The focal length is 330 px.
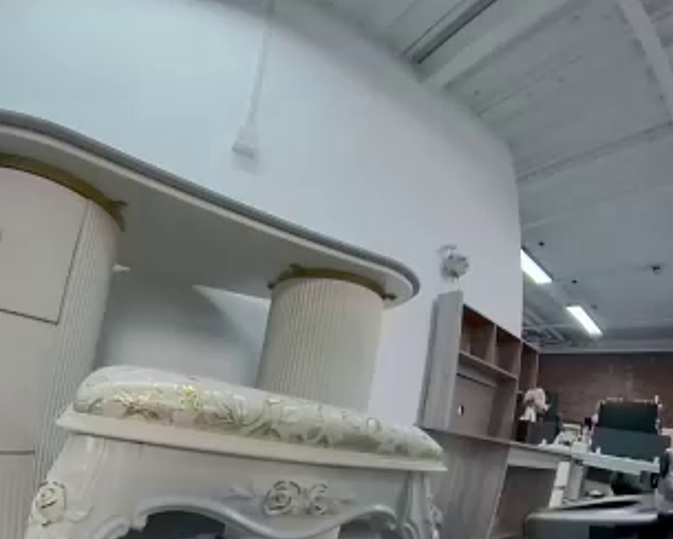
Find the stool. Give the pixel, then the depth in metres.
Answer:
(243, 445), 0.190 metres

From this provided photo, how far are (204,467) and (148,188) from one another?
45.6 cm

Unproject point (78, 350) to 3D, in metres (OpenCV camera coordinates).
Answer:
(-0.411, 0.109, 0.420)

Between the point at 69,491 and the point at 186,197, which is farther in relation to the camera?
the point at 186,197

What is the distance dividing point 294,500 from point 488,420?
181.5 cm

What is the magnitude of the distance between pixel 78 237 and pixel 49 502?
0.456 metres

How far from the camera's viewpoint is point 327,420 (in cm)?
24.3

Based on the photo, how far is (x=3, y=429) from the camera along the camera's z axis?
10.72 inches

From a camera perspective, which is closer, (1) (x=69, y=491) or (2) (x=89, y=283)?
(1) (x=69, y=491)

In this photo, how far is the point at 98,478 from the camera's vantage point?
12.8cm

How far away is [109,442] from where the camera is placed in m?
0.140

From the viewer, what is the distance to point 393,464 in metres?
0.280

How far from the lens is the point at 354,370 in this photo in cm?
72.5

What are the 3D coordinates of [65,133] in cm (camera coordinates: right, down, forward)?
(-35.0, -22.2, 37.6)

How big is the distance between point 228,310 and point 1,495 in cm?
82.3

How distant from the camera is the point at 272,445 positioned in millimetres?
205

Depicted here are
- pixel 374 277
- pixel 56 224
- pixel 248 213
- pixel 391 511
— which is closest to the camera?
pixel 391 511

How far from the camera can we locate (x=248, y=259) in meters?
0.727
